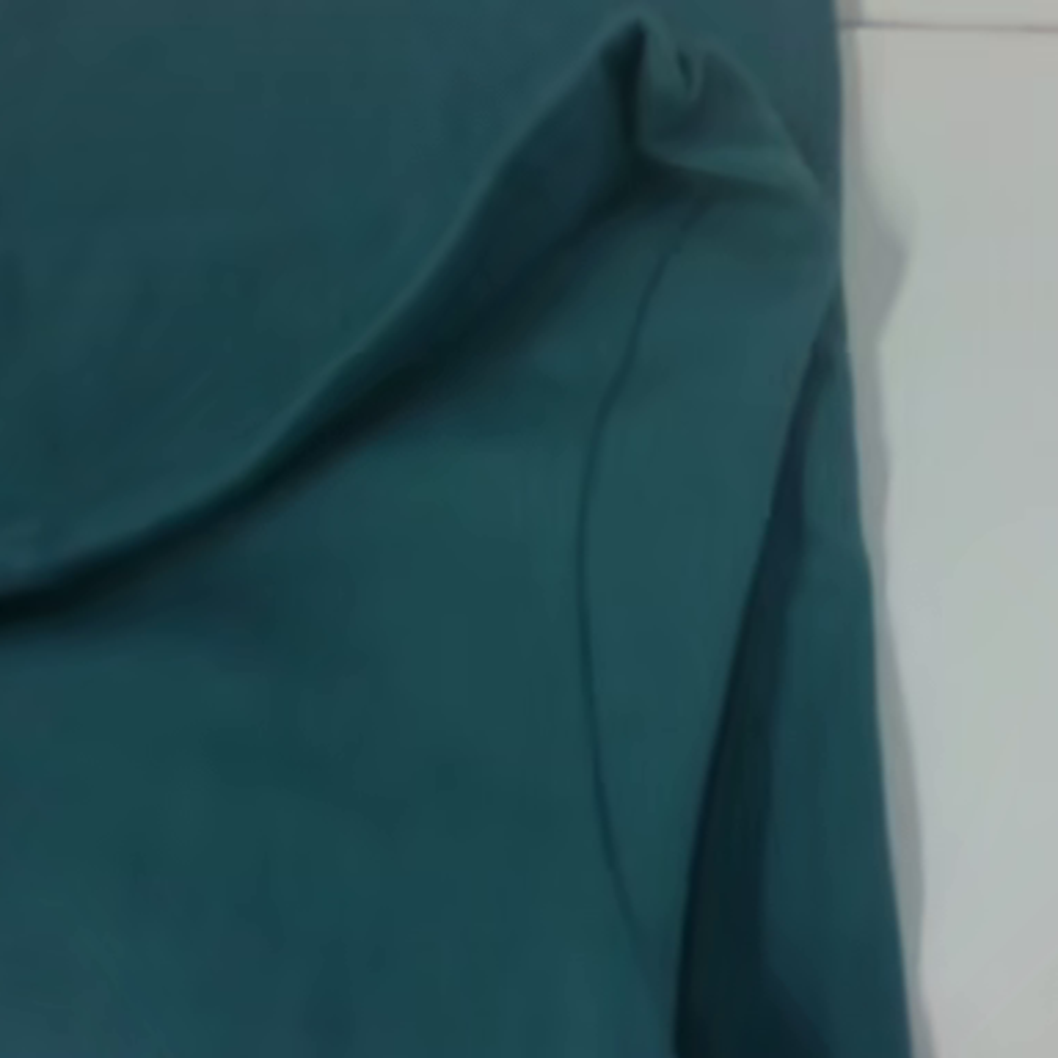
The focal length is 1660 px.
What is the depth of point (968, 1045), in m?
0.236
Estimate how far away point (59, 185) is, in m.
0.340
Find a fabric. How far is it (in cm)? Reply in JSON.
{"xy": [205, 772], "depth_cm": 26.9}
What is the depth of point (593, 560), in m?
0.276
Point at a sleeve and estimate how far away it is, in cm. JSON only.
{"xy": [792, 984], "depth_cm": 24.2}
